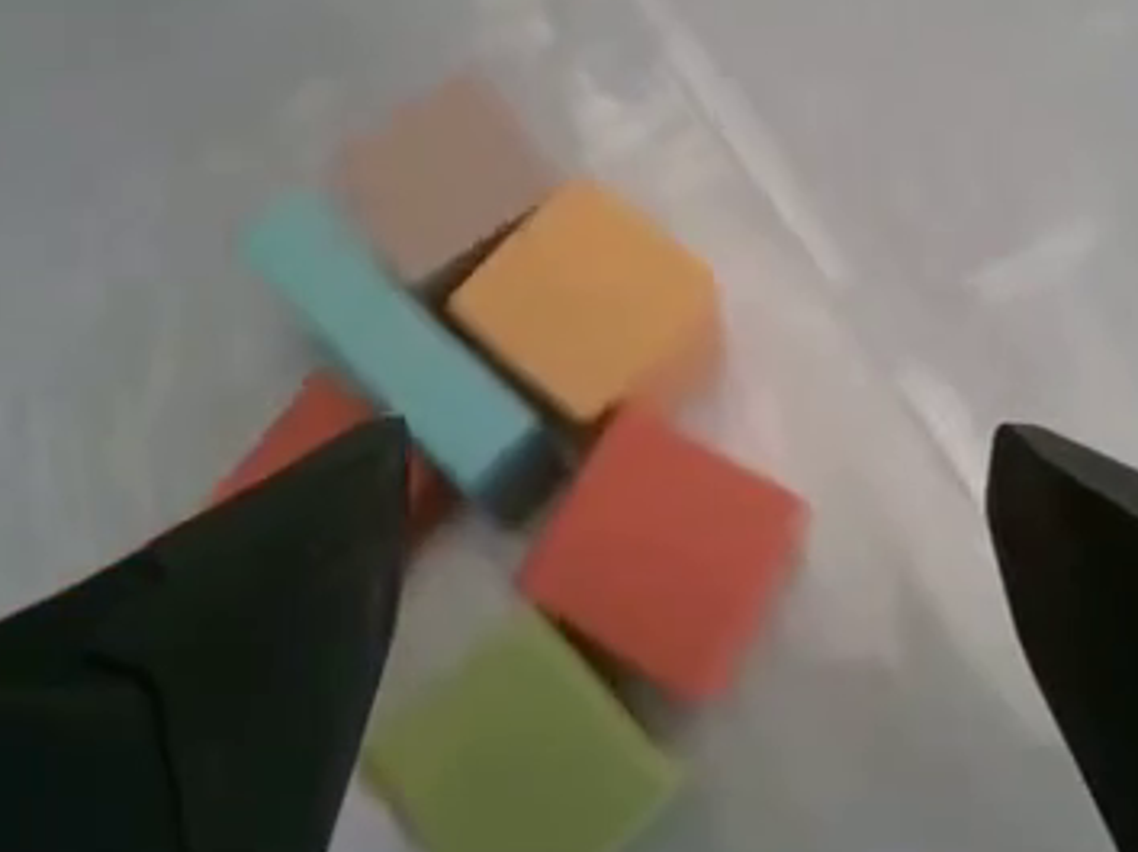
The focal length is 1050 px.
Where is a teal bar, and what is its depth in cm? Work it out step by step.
Pixel: (406, 361)
Edges: (354, 380), (425, 311)
Size in the image = √((425 - 354)² + (380 - 311)²) = 99 px
Real size ≈ 1.6 cm
Distance from the camera = focal length · real size / size in the image = 1050 · 1.6 / 99 = 17.0 cm
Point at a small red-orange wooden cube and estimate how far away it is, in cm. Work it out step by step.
Pixel: (663, 551)
Edges: (564, 498), (765, 613)
Size in the image = √((765 - 564)² + (613 - 498)²) = 232 px
Real size ≈ 3.2 cm
Distance from the camera = focal length · real size / size in the image = 1050 · 3.2 / 232 = 14.5 cm
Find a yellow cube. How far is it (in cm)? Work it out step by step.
Pixel: (586, 300)
Edges: (533, 391), (667, 235)
Size in the image = √((667 - 533)² + (391 - 235)²) = 206 px
Real size ≈ 3.1 cm
Distance from the camera = focal length · real size / size in the image = 1050 · 3.1 / 206 = 15.8 cm
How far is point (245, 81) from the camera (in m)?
0.23
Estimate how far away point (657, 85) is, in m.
0.21
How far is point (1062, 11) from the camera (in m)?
0.20
